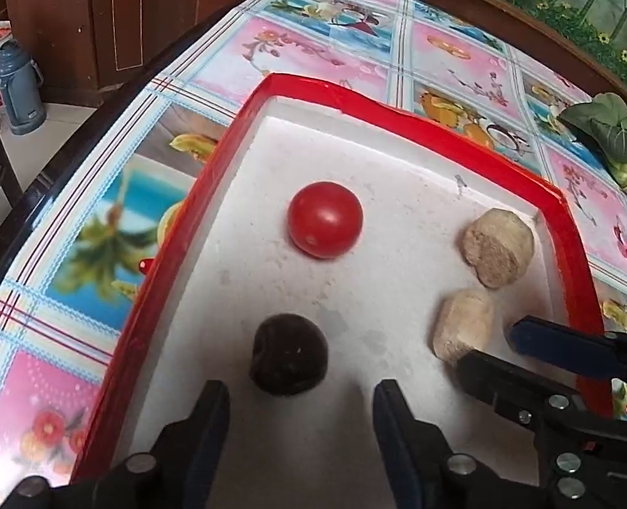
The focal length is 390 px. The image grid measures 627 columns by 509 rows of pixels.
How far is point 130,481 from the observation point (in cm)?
6.2

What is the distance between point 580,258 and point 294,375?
17.7 centimetres

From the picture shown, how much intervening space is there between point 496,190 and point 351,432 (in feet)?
0.567

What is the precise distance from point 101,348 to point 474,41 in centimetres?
47.7

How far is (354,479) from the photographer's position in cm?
11.7

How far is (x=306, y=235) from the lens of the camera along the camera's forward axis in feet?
0.488

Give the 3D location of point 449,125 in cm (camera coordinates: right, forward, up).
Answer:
(10.2, 26.6, 9.8)

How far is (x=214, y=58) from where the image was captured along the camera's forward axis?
225mm

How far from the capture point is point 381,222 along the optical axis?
0.186 m

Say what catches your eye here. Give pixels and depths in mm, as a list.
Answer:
- leafy green vegetable (612, 127): 313 mm
- dark round fruit (289, 355): 116 mm
- red tomato (325, 219): 147 mm

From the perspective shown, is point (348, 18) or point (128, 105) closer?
point (128, 105)

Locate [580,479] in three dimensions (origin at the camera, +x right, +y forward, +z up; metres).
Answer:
(0.063, 0.061, -0.050)

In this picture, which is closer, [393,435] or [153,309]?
[393,435]

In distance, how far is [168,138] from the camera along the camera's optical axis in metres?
0.176

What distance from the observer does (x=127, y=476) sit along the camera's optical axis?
0.207ft

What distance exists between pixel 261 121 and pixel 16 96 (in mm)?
1318

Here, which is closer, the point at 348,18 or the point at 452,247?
the point at 452,247

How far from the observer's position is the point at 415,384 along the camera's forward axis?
0.144 meters
